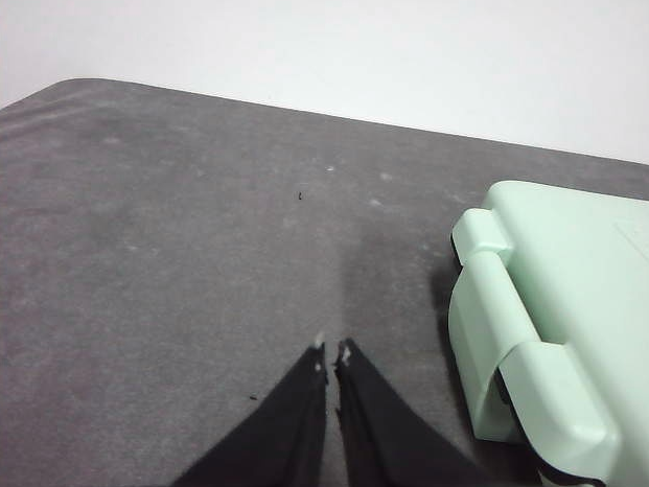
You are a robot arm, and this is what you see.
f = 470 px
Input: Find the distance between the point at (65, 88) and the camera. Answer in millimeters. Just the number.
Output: 633
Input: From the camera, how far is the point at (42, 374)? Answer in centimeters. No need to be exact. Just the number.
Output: 25
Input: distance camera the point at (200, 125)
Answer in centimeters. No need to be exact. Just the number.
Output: 59
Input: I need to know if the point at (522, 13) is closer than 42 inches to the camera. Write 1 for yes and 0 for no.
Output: 1
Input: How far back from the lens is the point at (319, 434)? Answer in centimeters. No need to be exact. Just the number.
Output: 10
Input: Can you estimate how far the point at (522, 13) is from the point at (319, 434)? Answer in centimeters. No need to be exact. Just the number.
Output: 67
